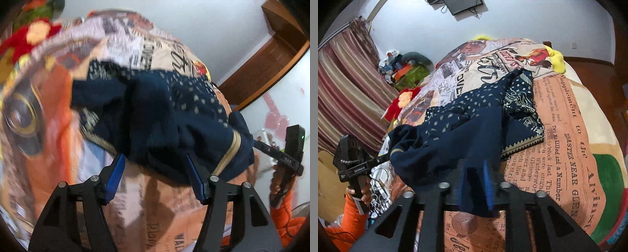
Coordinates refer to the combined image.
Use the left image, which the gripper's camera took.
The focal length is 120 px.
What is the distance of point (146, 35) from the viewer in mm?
535

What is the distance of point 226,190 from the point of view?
0.203 ft

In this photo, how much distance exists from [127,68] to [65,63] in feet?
0.538

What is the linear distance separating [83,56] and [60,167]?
0.286 meters

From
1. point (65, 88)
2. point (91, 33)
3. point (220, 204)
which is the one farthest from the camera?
point (91, 33)

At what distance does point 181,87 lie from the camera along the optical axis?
0.239 m

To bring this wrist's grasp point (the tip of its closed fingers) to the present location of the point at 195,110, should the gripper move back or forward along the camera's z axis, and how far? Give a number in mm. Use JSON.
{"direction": "forward", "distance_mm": 70}

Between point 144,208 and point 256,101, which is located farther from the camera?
point 256,101

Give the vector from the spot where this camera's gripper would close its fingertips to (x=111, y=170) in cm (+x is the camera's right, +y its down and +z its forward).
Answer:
(-3.5, 0.1, -4.6)

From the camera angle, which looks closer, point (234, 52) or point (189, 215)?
point (189, 215)

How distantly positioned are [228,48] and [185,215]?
90.13 inches

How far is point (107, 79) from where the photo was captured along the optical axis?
253 mm

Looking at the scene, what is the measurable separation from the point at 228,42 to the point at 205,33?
18.95 inches

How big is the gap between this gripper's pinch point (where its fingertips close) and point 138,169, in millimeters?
57

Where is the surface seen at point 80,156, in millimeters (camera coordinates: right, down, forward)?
(-137, 57, 180)

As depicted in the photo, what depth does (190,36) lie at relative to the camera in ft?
4.263

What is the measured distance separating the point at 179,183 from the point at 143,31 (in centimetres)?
74.4

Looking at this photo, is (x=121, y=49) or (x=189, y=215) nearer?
(x=189, y=215)

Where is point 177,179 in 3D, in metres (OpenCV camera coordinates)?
(0.032, 0.078, 0.157)

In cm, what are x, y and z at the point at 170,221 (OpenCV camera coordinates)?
(2.0, 13.2, 12.4)

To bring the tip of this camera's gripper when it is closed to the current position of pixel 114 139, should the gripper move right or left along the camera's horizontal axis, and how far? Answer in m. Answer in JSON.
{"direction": "left", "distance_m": 0.069}

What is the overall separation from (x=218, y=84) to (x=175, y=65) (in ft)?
7.684

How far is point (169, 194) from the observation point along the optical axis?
0.151 meters

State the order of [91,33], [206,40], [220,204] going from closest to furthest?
[220,204]
[91,33]
[206,40]

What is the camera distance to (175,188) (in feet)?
0.514

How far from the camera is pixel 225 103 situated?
1.468 ft

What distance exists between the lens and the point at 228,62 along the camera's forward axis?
5.664ft
